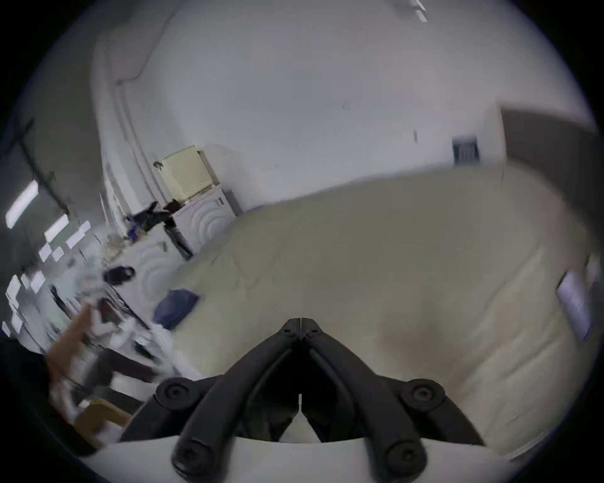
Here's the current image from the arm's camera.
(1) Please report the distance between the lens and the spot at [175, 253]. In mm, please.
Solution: Roughly 1093 mm
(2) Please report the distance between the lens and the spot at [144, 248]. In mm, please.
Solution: Roughly 892 mm
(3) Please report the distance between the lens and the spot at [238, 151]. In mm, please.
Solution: Roughly 1326 mm
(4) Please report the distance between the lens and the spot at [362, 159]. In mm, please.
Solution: Roughly 996 mm
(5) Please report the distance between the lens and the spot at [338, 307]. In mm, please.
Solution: Roughly 363 mm
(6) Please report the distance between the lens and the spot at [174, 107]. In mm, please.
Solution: Roughly 1222 mm
